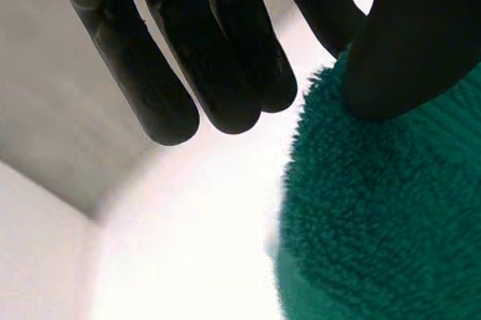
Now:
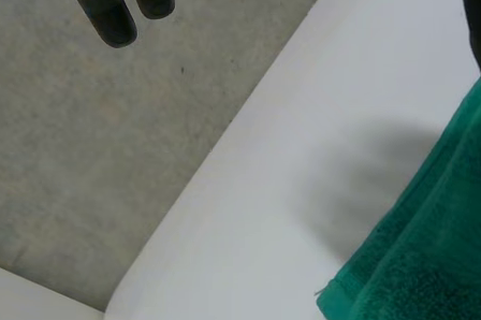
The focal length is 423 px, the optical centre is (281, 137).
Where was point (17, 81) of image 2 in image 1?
[74, 52]
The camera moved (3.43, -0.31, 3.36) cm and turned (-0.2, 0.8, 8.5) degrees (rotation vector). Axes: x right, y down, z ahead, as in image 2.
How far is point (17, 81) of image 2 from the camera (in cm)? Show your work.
Match in image 1: (74, 52)
Lens distortion: small
Without the rotation = (74, 52) rotated by (0.2, -0.8, -8.5) degrees = (56, 82)
Parallax in x = 56 − 17 = 39 px
Pixels from centre = 56 − 281 = -225 px
Depth = (focal length × move right − pixels from centre × move ahead) ÷ parallax = (423 × 3.43 − (-225) × 3.36) ÷ 39 = (1450.89 − (-756)) ÷ 39 = 2206.89 ÷ 39 = 56.6 cm
